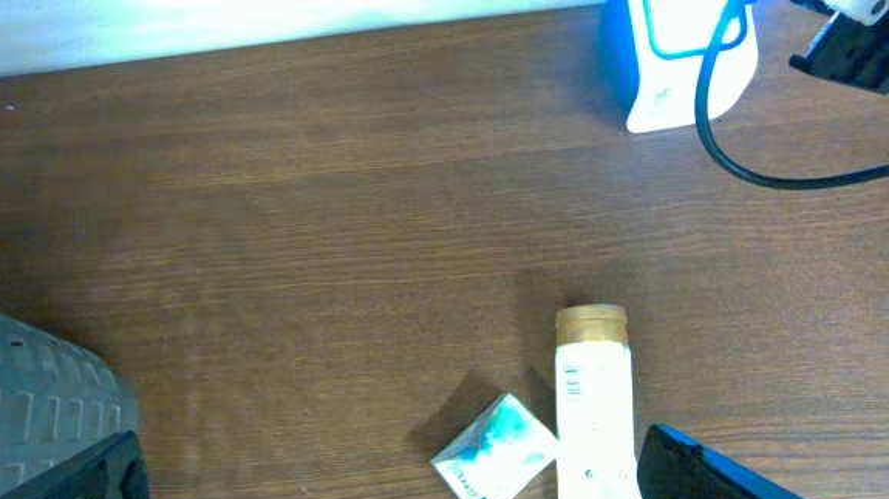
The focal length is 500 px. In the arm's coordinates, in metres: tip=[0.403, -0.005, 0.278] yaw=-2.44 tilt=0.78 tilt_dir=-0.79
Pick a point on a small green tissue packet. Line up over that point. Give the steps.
Small green tissue packet: pixel (503, 450)
Where the gripper would land: (423, 447)
Error right in the picture ≈ 0.054 m
Error up in the picture ≈ -0.001 m
Picture right, in the arm's axes = (cos(yaw), sin(yaw)) = (cos(-2.44), sin(-2.44)) = (-0.764, -0.645)
Picture up, in the arm's axes = (-sin(yaw), cos(yaw)) = (0.645, -0.764)
Move = error right · picture right + error up · picture up = 0.054 · (-0.764, -0.645) + (-0.001) · (0.645, -0.764) = (-0.042, -0.034) m
Goal = tip + move = (0.403, -0.005) + (-0.042, -0.034) = (0.361, -0.039) m
Distance to move = √((-0.042)² + (-0.034)²) = 0.054 m
Lined up before moving (within 0.02 m)? 0.054 ≥ 0.02, so no
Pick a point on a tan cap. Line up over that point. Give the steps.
Tan cap: pixel (588, 323)
Where the gripper would land: (423, 447)
Error right in the picture ≈ 0.117 m
Error up in the picture ≈ 0.084 m
Picture right, in the arm's axes = (cos(yaw), sin(yaw)) = (cos(-2.44), sin(-2.44)) = (-0.764, -0.645)
Picture up, in the arm's axes = (-sin(yaw), cos(yaw)) = (0.645, -0.764)
Move = error right · picture right + error up · picture up = 0.117 · (-0.764, -0.645) + 0.084 · (0.645, -0.764) = (-0.035, -0.140) m
Goal = tip + move = (0.403, -0.005) + (-0.035, -0.140) = (0.368, -0.145) m
Distance to move = √((-0.035)² + (-0.140)²) = 0.144 m
Lined up before moving (within 0.02 m)? 0.144 ≥ 0.02, so no
